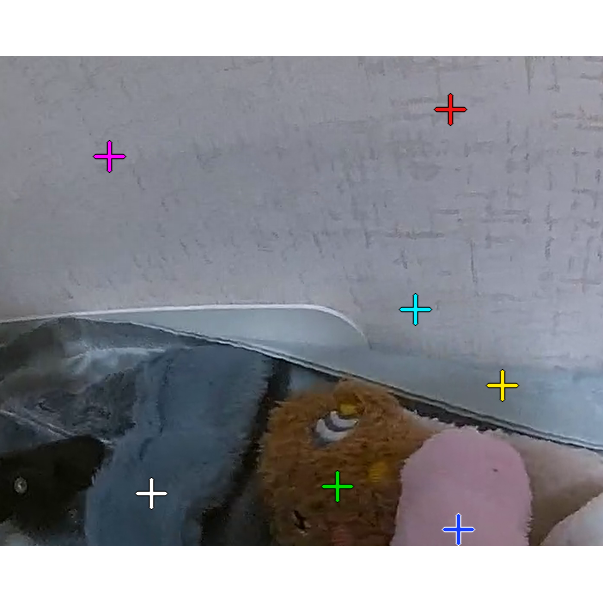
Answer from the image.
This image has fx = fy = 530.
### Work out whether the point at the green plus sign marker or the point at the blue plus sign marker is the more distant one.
Ranking the point at the green plus sign marker and the point at the blue plus sign marker by depth, the farther comes out as the point at the green plus sign marker.

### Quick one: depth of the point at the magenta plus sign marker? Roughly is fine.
The depth of the point at the magenta plus sign marker is 17 cm.

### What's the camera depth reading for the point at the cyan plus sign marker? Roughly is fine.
Relative to the camera, the point at the cyan plus sign marker sits at a depth of 18 cm.

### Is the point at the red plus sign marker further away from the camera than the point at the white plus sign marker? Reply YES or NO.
NO.

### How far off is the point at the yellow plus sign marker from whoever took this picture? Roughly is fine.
Seen from the camera, the point at the yellow plus sign marker lies at a depth of 18 cm.

